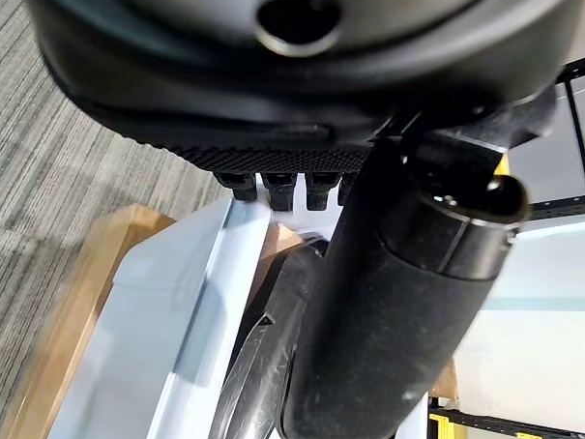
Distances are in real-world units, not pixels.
**Question:** How distant is pixel (x=231, y=269) from pixel (x=443, y=335)? Tell me briefly.
**Answer:** The distance of pixel (x=443, y=335) from pixel (x=231, y=269) is about 13.6 cm.

**Question:** Taking depth into account, what's the distance between pixel (x=337, y=319) and pixel (x=391, y=119)? Tell me briefly.
**Answer:** From pixel (x=337, y=319) to pixel (x=391, y=119) it is 5.0 cm.

**Question:** Estimate the real-world distance between pixel (x=339, y=267) and pixel (x=384, y=272). Tell me briefly.
**Answer:** The straight-line distance between pixel (x=339, y=267) and pixel (x=384, y=272) is 1.2 cm.

**Question:** am i right that pixel (x=384, y=272) is further from camera than pixel (x=231, y=269)
Yes or no?
**Answer:** No

